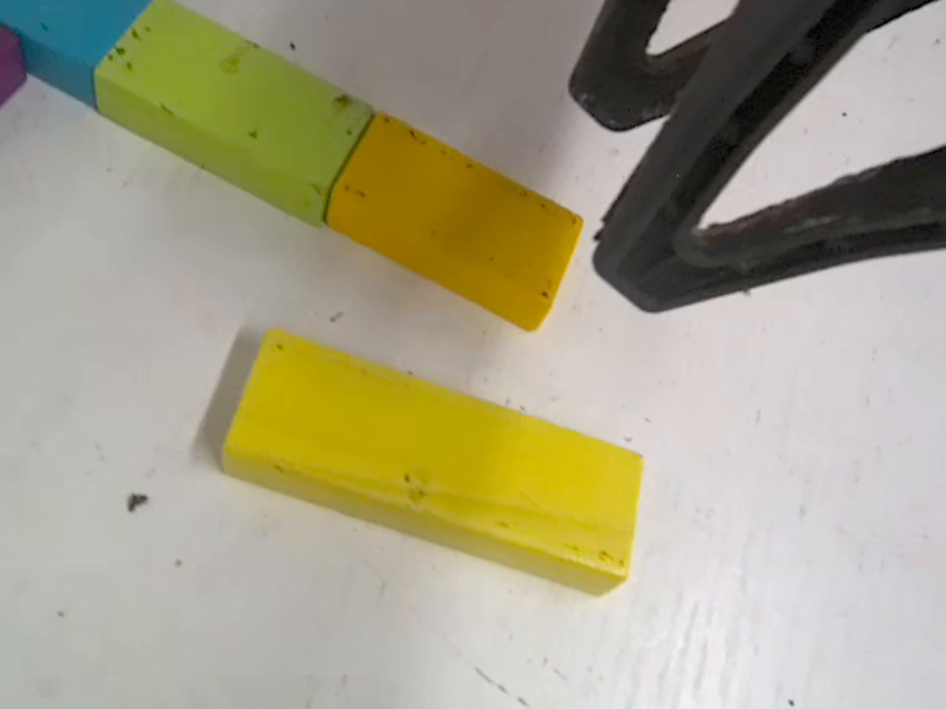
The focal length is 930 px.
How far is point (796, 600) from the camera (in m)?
0.224
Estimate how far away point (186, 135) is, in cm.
22.4
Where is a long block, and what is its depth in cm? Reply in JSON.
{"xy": [215, 98], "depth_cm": 22.4}
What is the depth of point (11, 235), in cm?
21.2
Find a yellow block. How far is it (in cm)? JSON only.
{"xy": [344, 432], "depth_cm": 19.8}
